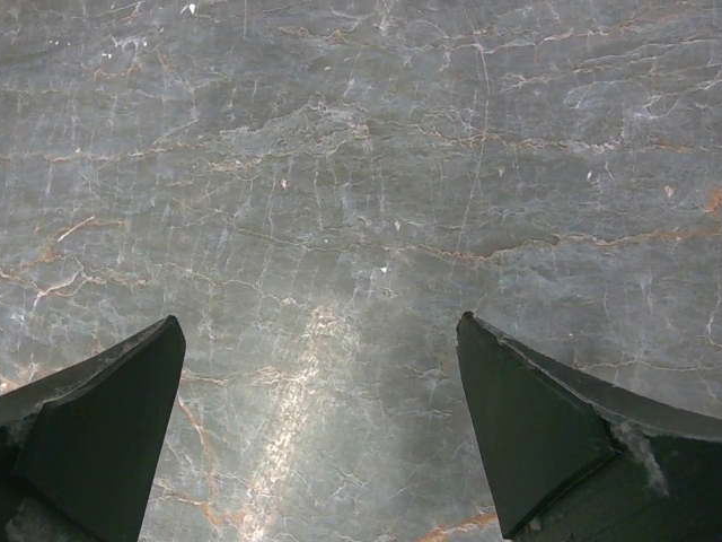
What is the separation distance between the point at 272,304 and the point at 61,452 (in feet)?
0.62

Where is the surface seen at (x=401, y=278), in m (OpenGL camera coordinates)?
(0.020, -0.004, -0.251)

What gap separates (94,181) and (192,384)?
16.2 cm

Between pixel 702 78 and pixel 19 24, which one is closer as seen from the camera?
pixel 702 78

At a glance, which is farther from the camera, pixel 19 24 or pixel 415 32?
pixel 19 24

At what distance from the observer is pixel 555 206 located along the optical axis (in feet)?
0.78

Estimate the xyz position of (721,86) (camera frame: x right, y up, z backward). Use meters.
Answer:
(0.161, 0.083, -0.230)

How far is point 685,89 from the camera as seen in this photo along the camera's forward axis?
0.23 metres

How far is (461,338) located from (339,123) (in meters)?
0.17

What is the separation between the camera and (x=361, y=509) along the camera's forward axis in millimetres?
233

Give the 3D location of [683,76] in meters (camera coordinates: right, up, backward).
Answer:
(0.148, 0.090, -0.235)

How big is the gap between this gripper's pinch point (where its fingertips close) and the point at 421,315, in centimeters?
10.5

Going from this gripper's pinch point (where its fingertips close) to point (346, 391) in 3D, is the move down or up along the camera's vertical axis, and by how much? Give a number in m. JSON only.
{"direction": "down", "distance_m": 0.043}

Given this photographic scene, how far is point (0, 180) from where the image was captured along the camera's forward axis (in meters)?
0.35

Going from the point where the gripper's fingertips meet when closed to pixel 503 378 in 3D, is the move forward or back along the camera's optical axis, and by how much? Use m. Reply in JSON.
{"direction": "back", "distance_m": 0.035}

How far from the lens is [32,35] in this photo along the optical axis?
14.65 inches

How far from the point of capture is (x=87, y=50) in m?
0.35

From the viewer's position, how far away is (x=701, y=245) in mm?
219

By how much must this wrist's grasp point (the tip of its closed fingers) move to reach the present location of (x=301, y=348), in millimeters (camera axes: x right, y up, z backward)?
(-19, -24, -108)

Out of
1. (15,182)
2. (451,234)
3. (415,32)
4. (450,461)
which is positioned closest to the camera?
(450,461)

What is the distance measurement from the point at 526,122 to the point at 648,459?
21.5 centimetres

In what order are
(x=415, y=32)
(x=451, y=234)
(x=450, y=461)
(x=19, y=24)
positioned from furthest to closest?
(x=19, y=24) → (x=415, y=32) → (x=451, y=234) → (x=450, y=461)

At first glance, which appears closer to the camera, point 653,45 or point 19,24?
point 653,45

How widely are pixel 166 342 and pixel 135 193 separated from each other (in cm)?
21.5

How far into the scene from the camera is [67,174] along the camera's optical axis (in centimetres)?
33.0

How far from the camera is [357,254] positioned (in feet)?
0.85

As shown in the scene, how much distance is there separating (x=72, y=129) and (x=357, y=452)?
11.78 inches
